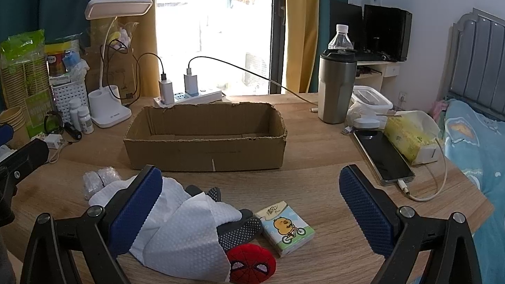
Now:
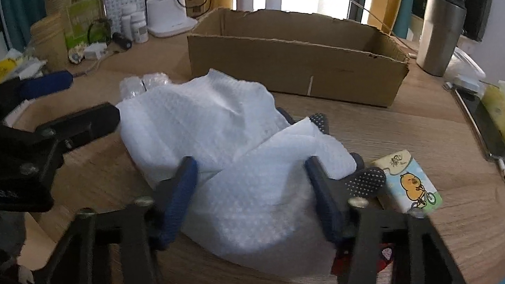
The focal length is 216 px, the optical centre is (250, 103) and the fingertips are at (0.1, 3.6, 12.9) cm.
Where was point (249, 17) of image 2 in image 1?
[167, 112]
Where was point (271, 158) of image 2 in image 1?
[184, 217]
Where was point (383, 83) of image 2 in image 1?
[268, 153]
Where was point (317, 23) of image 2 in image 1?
[218, 111]
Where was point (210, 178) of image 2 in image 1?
[156, 232]
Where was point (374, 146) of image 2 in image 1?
[266, 200]
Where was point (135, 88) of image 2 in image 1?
[94, 180]
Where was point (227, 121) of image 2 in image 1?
[157, 201]
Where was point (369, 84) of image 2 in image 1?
[257, 157]
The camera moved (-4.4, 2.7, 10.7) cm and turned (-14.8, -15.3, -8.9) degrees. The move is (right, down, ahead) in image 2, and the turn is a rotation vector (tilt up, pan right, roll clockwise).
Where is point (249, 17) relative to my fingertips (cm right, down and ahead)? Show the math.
Same point in image 1: (167, 112)
Lens distortion: too large to triangulate
Estimated depth ≈ 31.7 cm
Right of the camera ≈ -0.1 cm
Down from the camera ≈ -13.3 cm
From the fingertips = (right, down, depth) − fingertips = (-0.1, -13.3, 31.7) − (0.1, 3.6, 12.9) = (-0.2, -16.9, 18.8) cm
If I closed now, would that point be between the fingertips? no
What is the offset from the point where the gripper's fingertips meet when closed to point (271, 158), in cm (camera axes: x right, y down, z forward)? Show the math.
Same point in image 1: (184, 217)
Lens distortion: too large to triangulate
Estimated depth ≈ 11.3 cm
Right of the camera ≈ 1.2 cm
Down from the camera ≈ 3.0 cm
From the fingertips = (right, down, depth) − fingertips = (1.2, 3.0, 11.3) − (0.1, 3.6, 12.9) = (1.1, -0.6, -1.6) cm
If I closed now, would that point be between the fingertips? maybe
